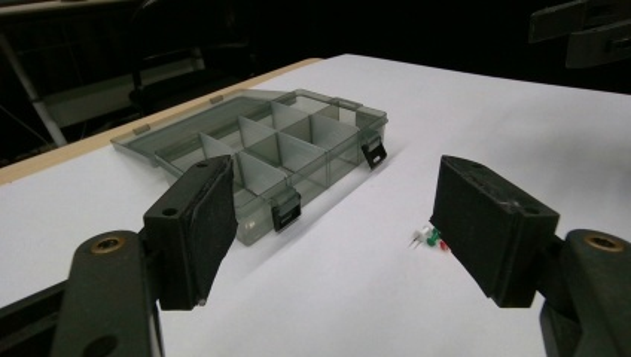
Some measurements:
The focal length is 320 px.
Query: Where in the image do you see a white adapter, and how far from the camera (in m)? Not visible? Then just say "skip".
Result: skip
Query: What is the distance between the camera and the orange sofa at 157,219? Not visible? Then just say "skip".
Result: skip
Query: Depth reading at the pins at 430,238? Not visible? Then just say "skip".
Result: 0.241 meters
